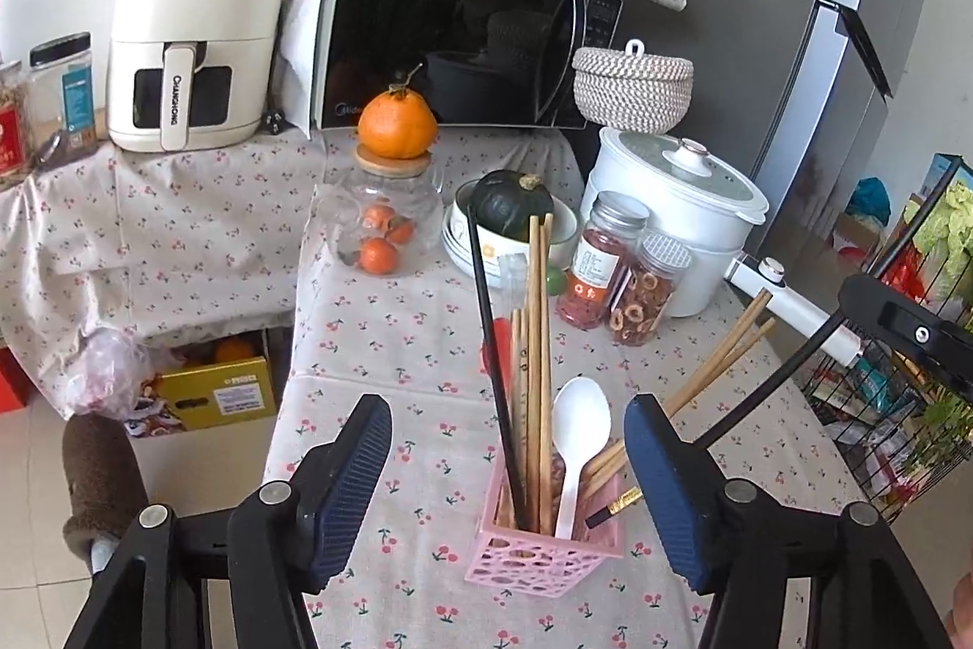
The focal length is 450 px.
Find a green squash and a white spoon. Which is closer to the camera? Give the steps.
Green squash: at (505, 197), depth ≈ 50.4 cm
White spoon: at (579, 406), depth ≈ 25.3 cm
Comparison: 25.3 < 50.4
Closer to the camera: white spoon
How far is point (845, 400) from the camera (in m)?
0.561
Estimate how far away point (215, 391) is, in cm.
55.1
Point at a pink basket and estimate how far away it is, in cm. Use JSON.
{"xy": [542, 565], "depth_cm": 23.0}
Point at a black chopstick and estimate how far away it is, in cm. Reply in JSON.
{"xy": [517, 496], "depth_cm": 24.5}
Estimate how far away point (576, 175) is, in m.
0.845
